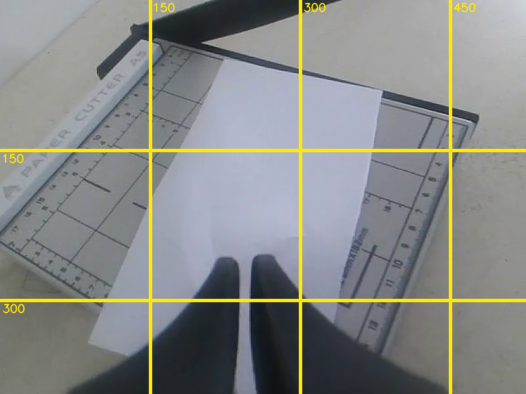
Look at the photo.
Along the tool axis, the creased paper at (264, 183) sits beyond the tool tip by 103 millimeters.
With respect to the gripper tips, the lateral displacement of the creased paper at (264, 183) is 8 millimeters right.
